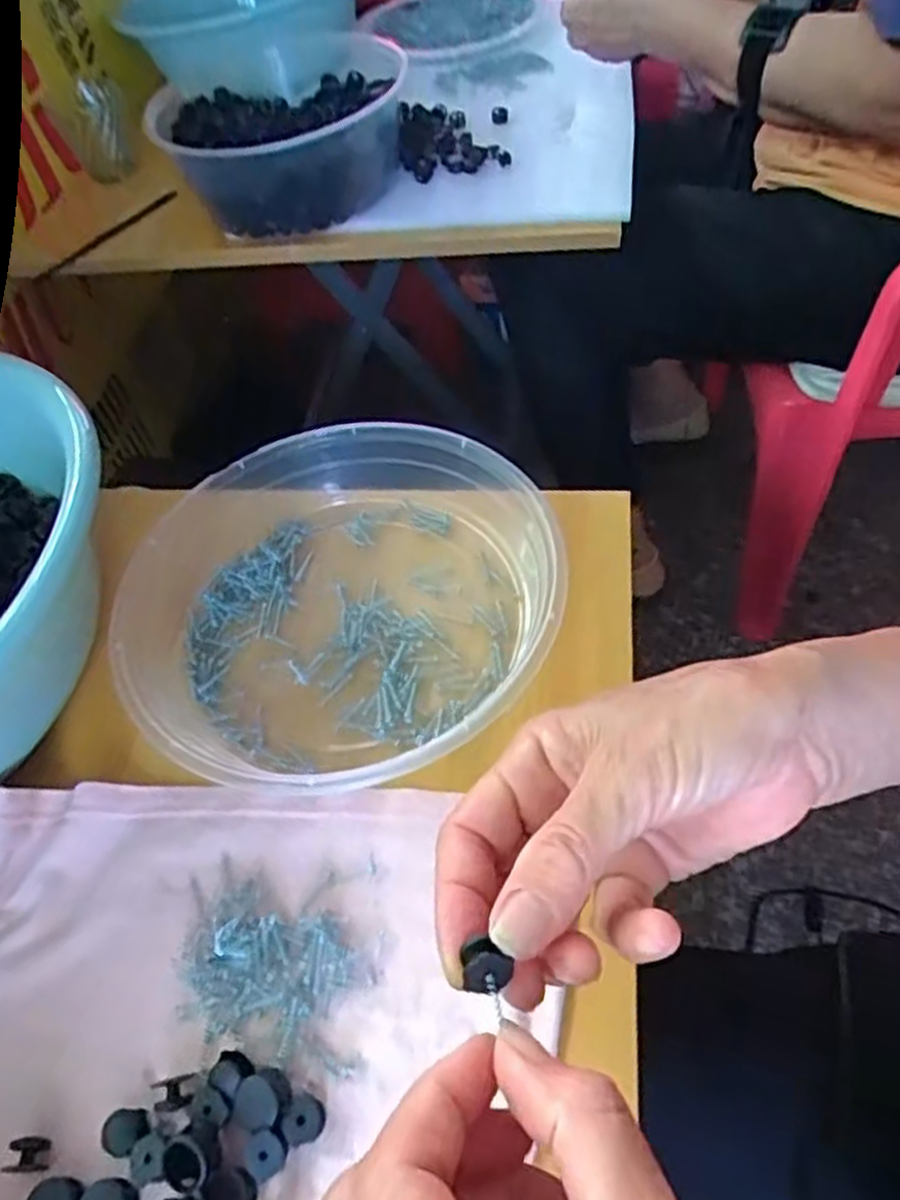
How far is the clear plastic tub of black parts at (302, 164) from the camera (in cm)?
73.2
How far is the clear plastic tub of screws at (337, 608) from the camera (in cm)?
37.1
